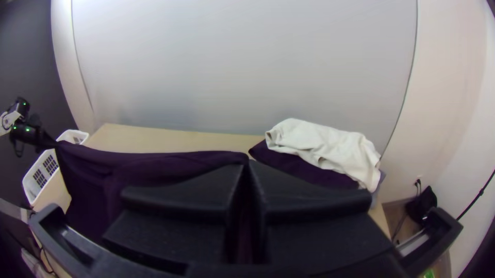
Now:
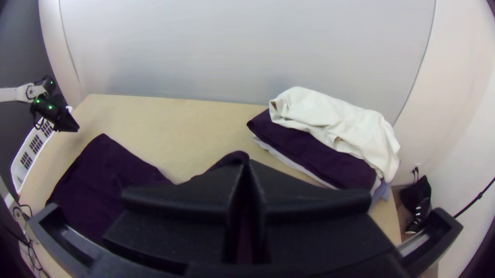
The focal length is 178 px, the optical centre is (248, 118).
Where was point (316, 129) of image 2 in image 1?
[304, 152]
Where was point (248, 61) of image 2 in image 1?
[249, 97]
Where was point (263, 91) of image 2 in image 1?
[265, 124]
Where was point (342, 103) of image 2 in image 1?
[327, 129]
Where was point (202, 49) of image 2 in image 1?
[209, 87]
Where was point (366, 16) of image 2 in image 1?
[350, 47]
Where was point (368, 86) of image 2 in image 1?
[358, 111]
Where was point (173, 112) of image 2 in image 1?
[185, 142]
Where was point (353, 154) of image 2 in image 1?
[336, 170]
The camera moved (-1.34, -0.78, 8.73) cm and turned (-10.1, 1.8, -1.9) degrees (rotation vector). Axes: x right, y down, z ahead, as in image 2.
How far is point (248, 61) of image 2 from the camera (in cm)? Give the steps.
In image 1: (249, 97)
Lens distortion: small
Corrected for the turn = (249, 97) rotated by (10.1, -1.8, 1.9) degrees = (245, 64)
Disparity in x = 245 - 248 = -3 px, too small to triangulate
Depth by eye ≈ 59.1 cm
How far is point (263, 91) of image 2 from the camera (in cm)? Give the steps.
In image 1: (265, 124)
Lens distortion: small
Corrected for the turn = (265, 124) rotated by (10.1, -1.8, 1.9) degrees = (260, 93)
Disparity in x = 260 - 263 = -3 px, too small to triangulate
Depth by eye ≈ 65.7 cm
